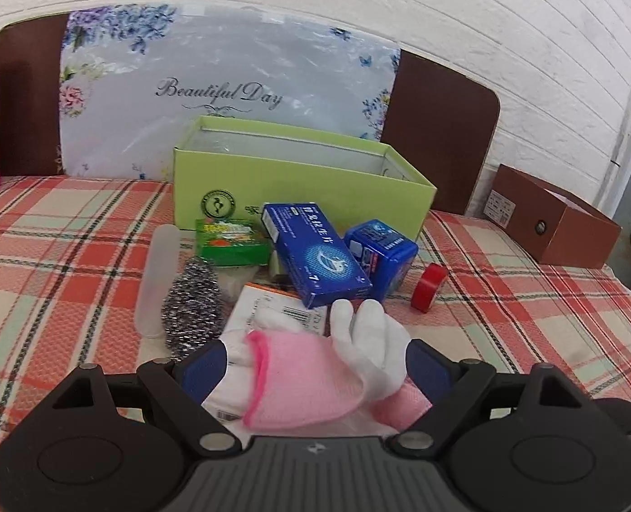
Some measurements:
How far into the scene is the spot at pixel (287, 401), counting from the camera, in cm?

14.4 centimetres

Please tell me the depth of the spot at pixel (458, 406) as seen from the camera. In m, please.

0.068 metres

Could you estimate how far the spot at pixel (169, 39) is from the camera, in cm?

33.8 centimetres

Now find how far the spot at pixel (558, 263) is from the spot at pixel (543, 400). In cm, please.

54.2 centimetres

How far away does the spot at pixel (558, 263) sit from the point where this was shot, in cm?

47.5 centimetres

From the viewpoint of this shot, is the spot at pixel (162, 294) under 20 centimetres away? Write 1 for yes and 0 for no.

0

